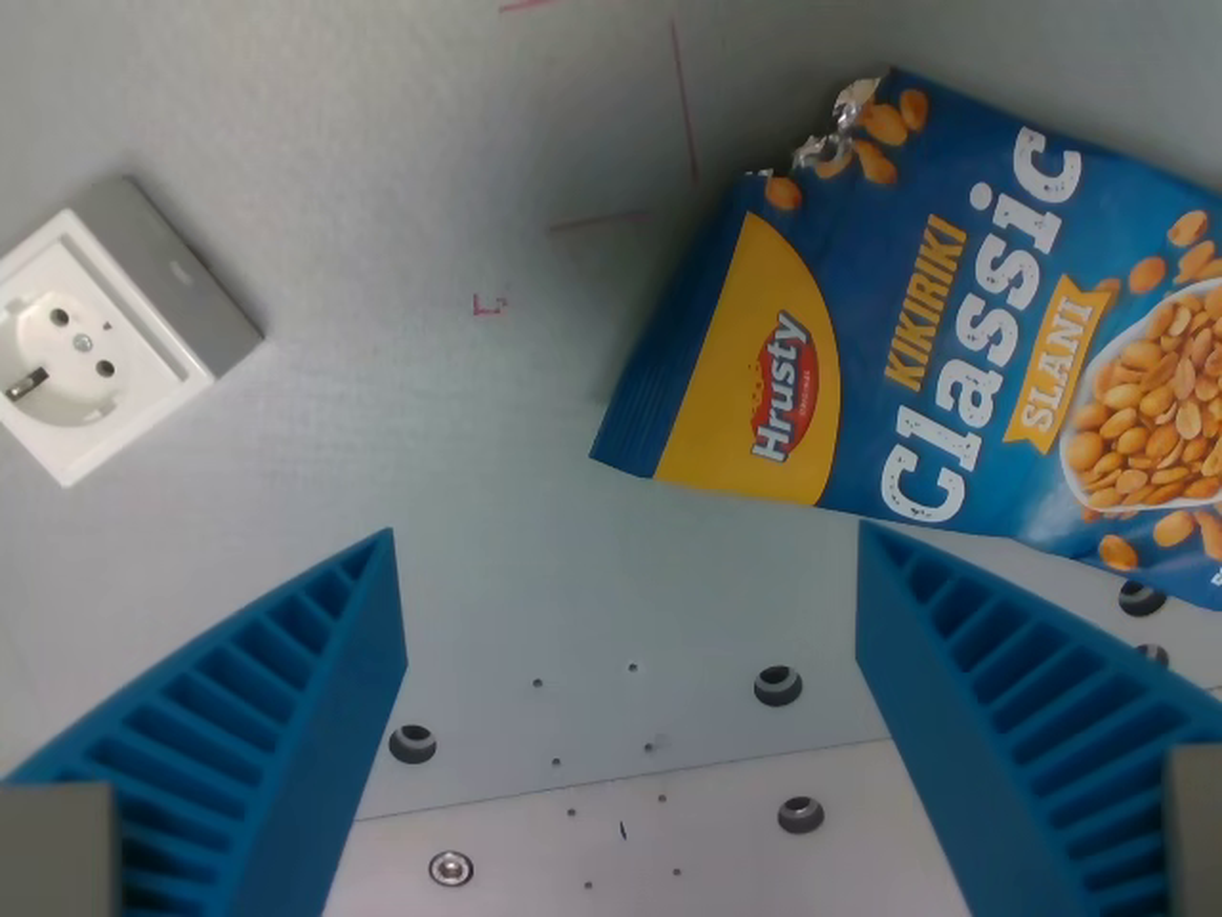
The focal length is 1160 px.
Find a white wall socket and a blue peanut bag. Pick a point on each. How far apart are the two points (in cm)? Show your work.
White wall socket: at (121, 329), depth ≈ 28.7 cm
Blue peanut bag: at (951, 325), depth ≈ 30.3 cm
Offset in the image plane ≈ 20.9 cm
Depth offset = 30.3 - 28.7 = 1.6 cm
Distance = √(offset in the image plane² + depth offset²) = √(20.9² + 1.6²) = 21.0 cm
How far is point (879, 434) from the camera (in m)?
0.316
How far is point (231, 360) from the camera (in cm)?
30.7
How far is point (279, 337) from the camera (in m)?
0.327
